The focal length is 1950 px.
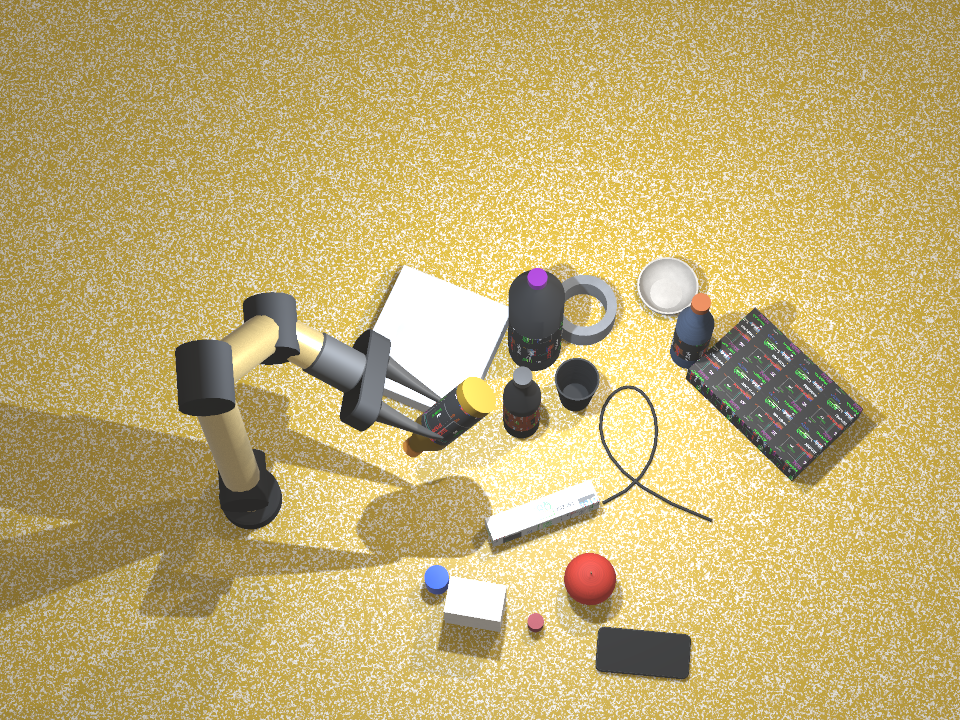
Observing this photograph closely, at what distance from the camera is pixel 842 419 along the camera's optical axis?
3142 mm

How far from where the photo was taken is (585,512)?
314.5 centimetres

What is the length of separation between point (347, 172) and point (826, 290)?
84.0 cm

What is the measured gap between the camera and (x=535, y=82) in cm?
340.5

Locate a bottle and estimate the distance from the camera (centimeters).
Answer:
[692, 332], 308.3 centimeters

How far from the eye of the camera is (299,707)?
3.050 metres

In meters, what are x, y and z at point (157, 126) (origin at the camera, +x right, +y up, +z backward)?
(-0.561, 0.406, -3.386)

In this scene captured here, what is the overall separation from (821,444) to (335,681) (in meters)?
0.862

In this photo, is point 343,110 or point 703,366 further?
point 343,110

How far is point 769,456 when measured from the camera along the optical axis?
3.160 metres

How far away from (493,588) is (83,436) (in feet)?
2.402

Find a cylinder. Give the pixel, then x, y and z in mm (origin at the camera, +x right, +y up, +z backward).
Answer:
(535,622), at (87, -413, -3065)

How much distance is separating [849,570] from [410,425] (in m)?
0.788

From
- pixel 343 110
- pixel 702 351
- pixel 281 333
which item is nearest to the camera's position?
pixel 281 333

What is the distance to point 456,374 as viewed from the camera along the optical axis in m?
3.183

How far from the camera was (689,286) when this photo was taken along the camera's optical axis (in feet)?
10.690

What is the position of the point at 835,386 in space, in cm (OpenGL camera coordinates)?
(57.7, -4.3, -316.1)

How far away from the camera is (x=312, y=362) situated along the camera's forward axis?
2.761 m

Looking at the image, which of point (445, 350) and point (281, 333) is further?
point (445, 350)
